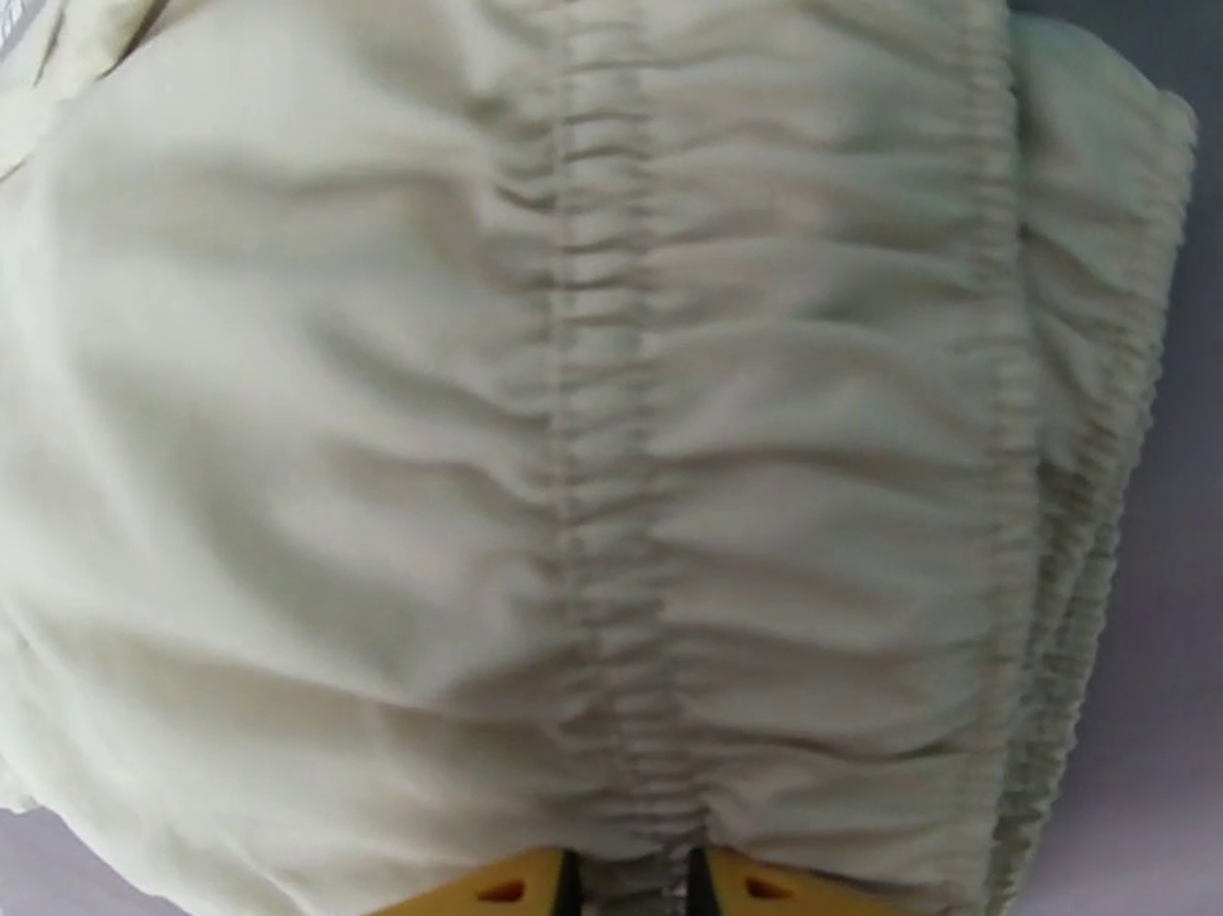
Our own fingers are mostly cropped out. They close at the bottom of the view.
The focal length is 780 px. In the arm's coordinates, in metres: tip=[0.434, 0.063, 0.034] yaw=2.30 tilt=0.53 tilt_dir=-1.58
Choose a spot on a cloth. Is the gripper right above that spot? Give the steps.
Cloth: pixel (527, 390)
Spot straight below the gripper: (668, 879)
Error right in the picture ≈ -0.012 m
Error up in the picture ≈ 0.060 m
Picture right, in the arm's axes = (cos(yaw), sin(yaw)) = (cos(2.30), sin(2.30)) = (-0.666, 0.746)
Picture up, in the arm's axes = (-sin(yaw), cos(yaw)) = (-0.746, -0.666)
Move = error right * picture right + error up * picture up = -0.012 * (-0.666, 0.746) + 0.060 * (-0.746, -0.666) = (-0.037, -0.049) m
Goal = tip + move = (0.434, 0.063) + (-0.037, -0.049) = (0.397, 0.014) m
Length of the move = sqrt((-0.037)^2 + (-0.049)^2) = 0.061 m
Lined up (within 0.02 m)? 0.061 >= 0.02, so no
